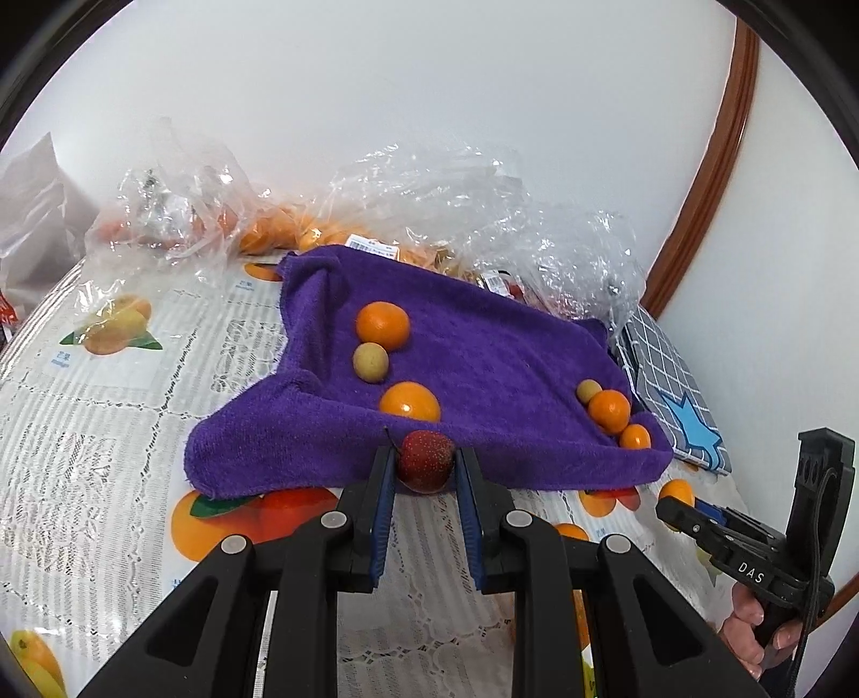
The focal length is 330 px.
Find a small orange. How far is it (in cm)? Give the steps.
Pixel: (383, 323)
Edge pixels: (357, 316), (409, 334)
Apparent size = √((409 - 357)² + (334 - 316)²) = 55 px
Actual size ≈ 4.1 cm
Depth = focal length · actual size / apparent size = 330 · 4.1 / 55 = 24.6 cm
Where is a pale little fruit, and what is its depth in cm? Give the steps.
Pixel: (371, 357)
Edge pixels: (370, 342), (370, 383)
Apparent size = 383 - 342 = 41 px
Actual size ≈ 2.6 cm
Depth = focal length · actual size / apparent size = 330 · 2.6 / 41 = 20.9 cm
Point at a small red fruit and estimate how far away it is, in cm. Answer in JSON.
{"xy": [424, 464], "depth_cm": 11.4}
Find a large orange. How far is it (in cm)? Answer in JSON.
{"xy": [610, 406], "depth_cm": 26.0}
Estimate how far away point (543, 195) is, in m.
0.459
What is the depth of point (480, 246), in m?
0.400
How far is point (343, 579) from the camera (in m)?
0.066
